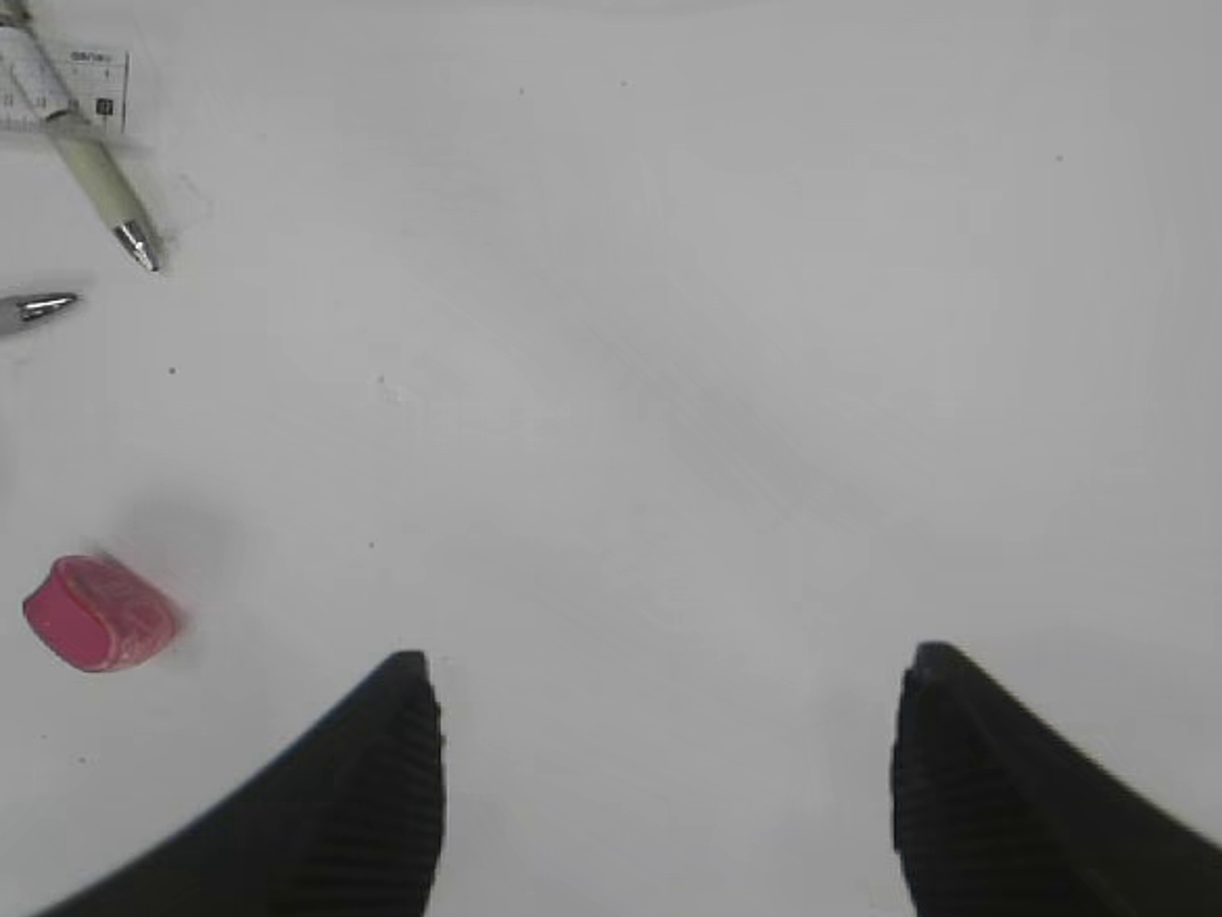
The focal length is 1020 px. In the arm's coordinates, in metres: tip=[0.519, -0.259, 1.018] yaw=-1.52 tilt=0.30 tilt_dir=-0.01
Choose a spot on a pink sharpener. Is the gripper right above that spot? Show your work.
Pink sharpener: at (97, 613)
Going straight down, the gripper lands at: (638, 453)
Error right in the picture: about -0.163 m
Error up in the picture: about -0.042 m
Picture right, in the arm's axes = (cos(yaw), sin(yaw)) = (cos(-1.52), sin(-1.52)) = (0.051, -0.999)
Picture up, in the arm's axes = (-sin(yaw), cos(yaw)) = (0.999, 0.051)
Move = error right * picture right + error up * picture up = -0.163 * (0.051, -0.999) + (-0.042) * (0.999, 0.051) = (-0.050, 0.161) m
Goal = tip + move = (0.519, -0.259) + (-0.050, 0.161) = (0.469, -0.098) m
Distance to move = sqrt((-0.050)^2 + 0.161^2) = 0.169 m
Lined up (within 0.02 m)? 0.169 >= 0.02, so no
